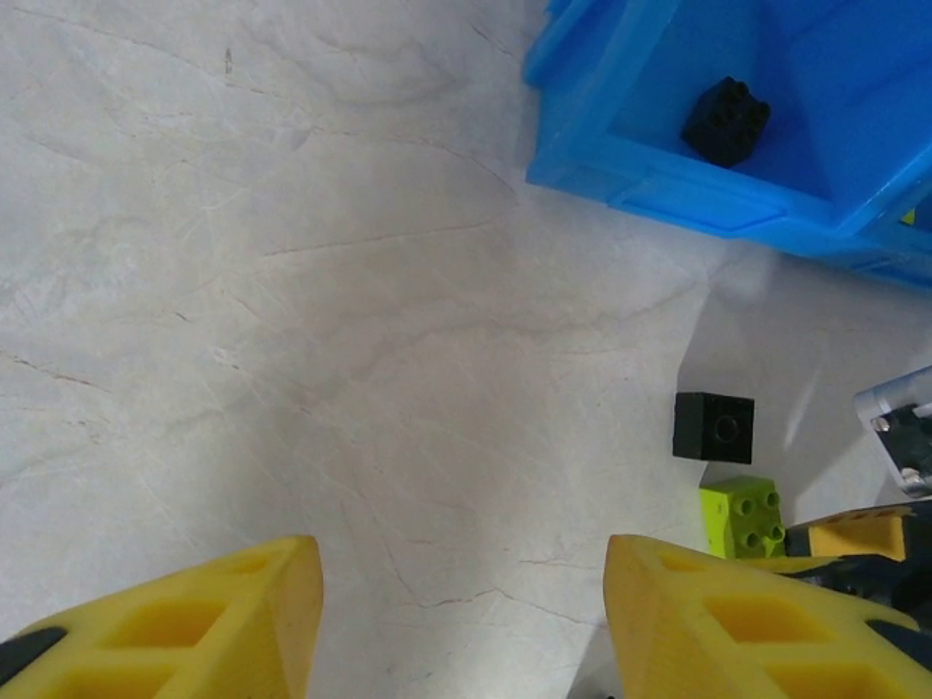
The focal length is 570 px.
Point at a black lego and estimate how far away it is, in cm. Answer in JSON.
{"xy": [725, 120], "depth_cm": 28.5}
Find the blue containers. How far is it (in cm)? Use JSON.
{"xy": [626, 168], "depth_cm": 22.7}
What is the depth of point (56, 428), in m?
0.21
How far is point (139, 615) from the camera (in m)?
0.07
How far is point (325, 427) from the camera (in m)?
0.24
